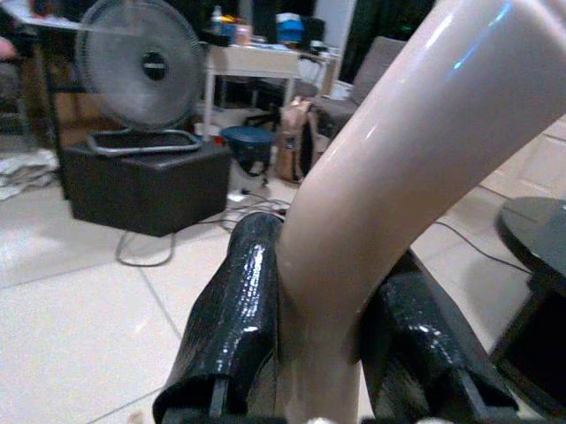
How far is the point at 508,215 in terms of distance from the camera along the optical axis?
103.7cm

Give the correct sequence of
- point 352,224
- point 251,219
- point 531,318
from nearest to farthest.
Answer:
point 352,224
point 251,219
point 531,318

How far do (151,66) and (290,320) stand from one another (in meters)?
1.234

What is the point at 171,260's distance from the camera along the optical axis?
1200 millimetres

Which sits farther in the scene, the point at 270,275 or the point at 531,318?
the point at 531,318

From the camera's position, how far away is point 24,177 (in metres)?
1.406

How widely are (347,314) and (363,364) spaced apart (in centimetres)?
1.4

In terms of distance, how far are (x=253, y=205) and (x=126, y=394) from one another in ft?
2.981

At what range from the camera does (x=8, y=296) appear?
0.974 metres

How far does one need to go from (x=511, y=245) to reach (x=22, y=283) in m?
1.350

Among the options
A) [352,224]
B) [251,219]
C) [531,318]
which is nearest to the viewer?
[352,224]

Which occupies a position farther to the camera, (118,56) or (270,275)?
(118,56)

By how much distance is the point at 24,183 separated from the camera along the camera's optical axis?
141.5cm

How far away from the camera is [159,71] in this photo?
1.150 metres

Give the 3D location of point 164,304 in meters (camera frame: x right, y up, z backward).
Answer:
(-0.345, -0.281, -1.036)

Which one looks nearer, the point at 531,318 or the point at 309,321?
the point at 309,321

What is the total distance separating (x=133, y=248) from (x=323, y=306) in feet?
4.164

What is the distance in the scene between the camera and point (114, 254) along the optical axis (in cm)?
117.6

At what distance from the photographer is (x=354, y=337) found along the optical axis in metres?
0.070

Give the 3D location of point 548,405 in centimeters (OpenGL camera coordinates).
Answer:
(72.0, -53.9, -97.7)

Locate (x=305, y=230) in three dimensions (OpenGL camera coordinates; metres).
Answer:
(0.004, -0.004, -0.063)

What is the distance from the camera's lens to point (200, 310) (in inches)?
2.34
